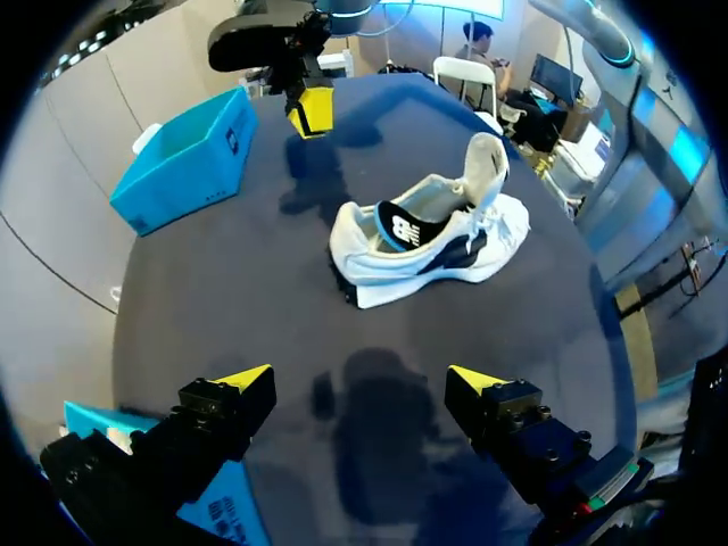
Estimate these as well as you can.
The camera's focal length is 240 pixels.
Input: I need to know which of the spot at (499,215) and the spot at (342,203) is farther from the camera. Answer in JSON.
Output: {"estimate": "spot at (342,203)"}
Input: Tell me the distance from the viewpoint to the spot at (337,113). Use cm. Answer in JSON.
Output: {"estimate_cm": 53.6}
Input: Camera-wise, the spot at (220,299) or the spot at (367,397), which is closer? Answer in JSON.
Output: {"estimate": "spot at (367,397)"}
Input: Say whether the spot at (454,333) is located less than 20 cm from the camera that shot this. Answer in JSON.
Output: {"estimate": false}
